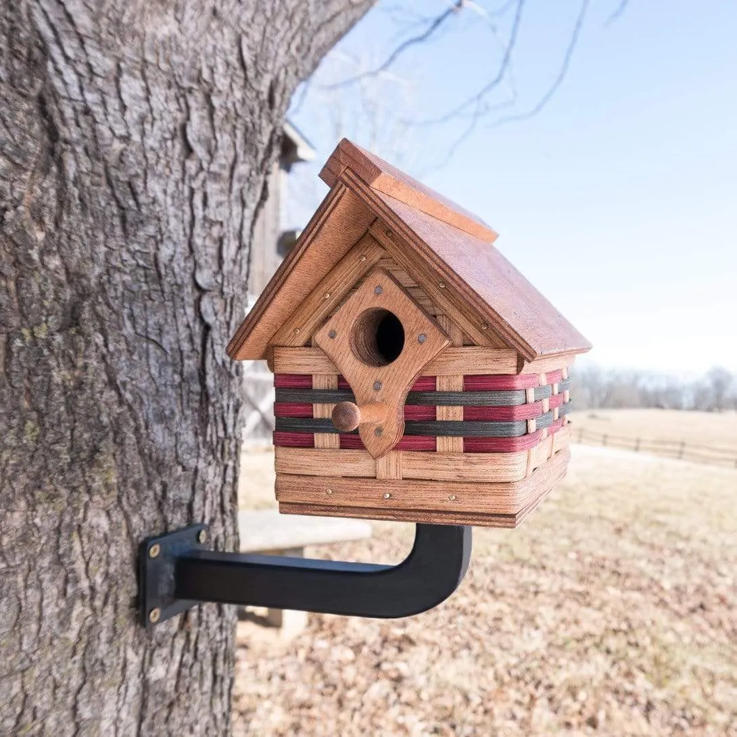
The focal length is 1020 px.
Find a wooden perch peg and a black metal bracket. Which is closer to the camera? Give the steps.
Wooden perch peg: pixel (358, 415), depth ≈ 68.7 cm
Black metal bracket: pixel (297, 578), depth ≈ 83.4 cm
Compare the depths: 68.7 < 83.4
Answer: wooden perch peg
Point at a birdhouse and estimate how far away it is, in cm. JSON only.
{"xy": [410, 360], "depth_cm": 70.8}
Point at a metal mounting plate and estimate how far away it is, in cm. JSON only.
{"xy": [164, 573], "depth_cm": 86.4}
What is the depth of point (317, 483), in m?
0.743
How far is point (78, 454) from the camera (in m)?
0.812
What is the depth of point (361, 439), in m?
0.726
